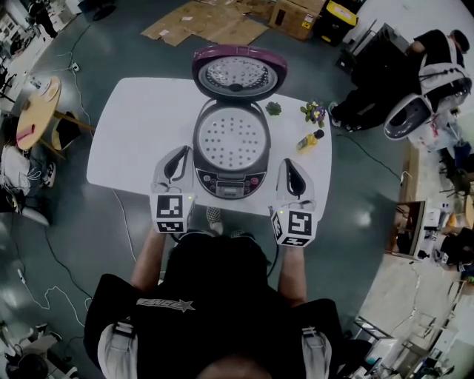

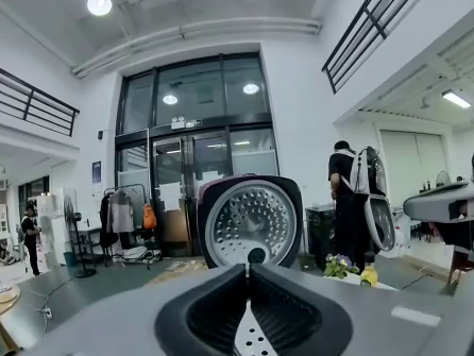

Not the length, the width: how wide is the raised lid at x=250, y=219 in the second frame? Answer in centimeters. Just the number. 17.2
